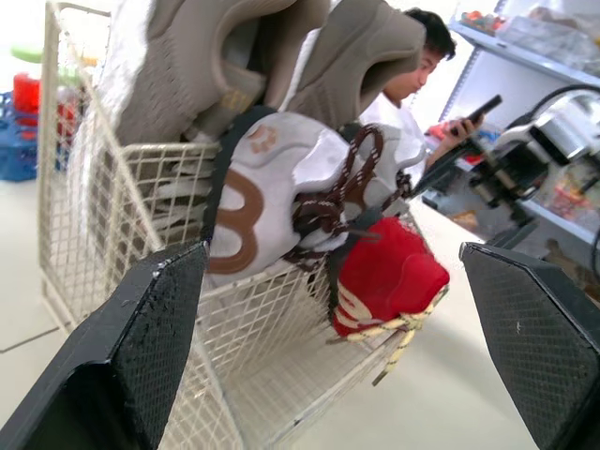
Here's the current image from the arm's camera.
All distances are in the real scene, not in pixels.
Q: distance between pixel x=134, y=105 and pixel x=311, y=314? 0.229 m
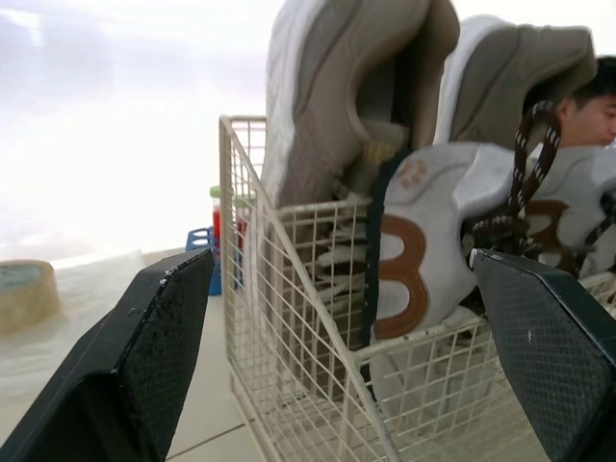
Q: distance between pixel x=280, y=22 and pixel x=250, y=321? 0.192 m
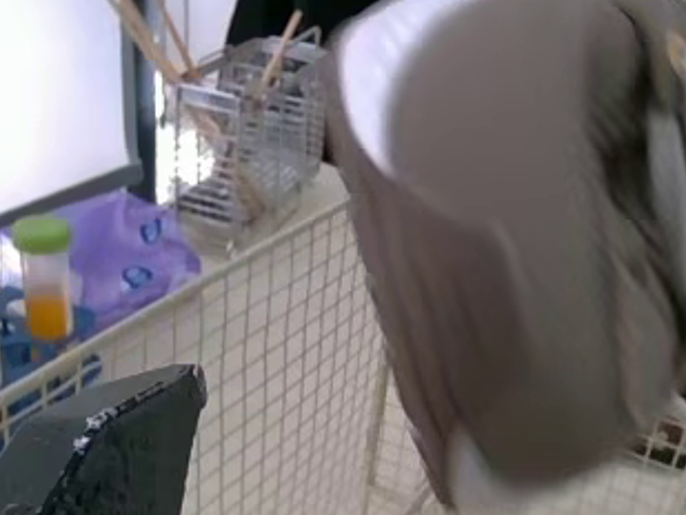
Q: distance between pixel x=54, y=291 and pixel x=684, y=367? 0.448 m
